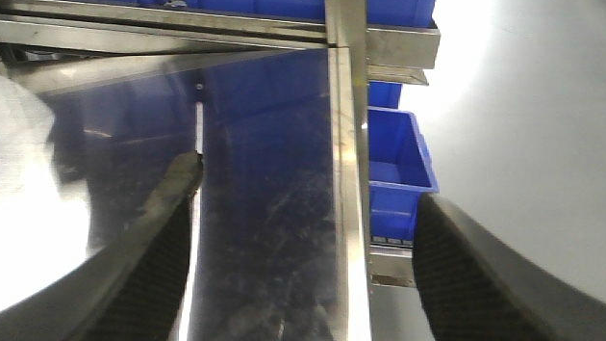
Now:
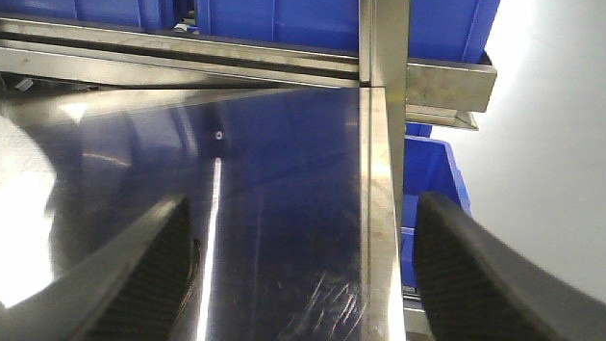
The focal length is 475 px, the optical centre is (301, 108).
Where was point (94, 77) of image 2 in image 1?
[97, 46]
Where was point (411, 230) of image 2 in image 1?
[380, 183]
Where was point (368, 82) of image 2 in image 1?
[335, 44]
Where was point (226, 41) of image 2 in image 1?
[212, 13]
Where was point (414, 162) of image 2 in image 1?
[383, 131]
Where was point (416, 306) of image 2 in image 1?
[387, 252]
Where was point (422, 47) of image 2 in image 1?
[379, 15]
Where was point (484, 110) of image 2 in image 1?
[432, 67]
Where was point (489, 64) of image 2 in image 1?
[435, 27]
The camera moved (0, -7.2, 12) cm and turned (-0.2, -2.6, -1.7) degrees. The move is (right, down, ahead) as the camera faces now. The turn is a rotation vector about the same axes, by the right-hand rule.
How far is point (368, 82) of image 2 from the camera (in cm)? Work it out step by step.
Same point in image 1: (335, 44)
Lens distortion: small
Corrected for the turn = (335, 44) rotated by (0.2, 2.6, 1.7) degrees = (359, 43)
Shift in y = 43 - 82 = -39 px
Pixels from centre = 43 - 108 = -65 px
Depth = (focal length * move down - pixels from centre * move ahead) / shift = (475 * (-7.2) - (-65) * 12) / (-39) = (-3420 - (-780)) / (-39) = -2640 / (-39) = 67.7 cm
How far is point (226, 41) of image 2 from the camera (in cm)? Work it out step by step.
Same point in image 1: (212, 13)
Lens distortion: small
Corrected for the turn = (212, 13) rotated by (0.2, 2.6, 1.7) degrees = (237, 10)
Shift in y = 10 - 41 = -31 px
Pixels from centre = 10 - 108 = -98 px
Depth = (focal length * move down - pixels from centre * move ahead) / shift = (475 * (-7.2) - (-98) * 12) / (-31) = (-3420 - (-1176)) / (-31) = -2244 / (-31) = 72.4 cm
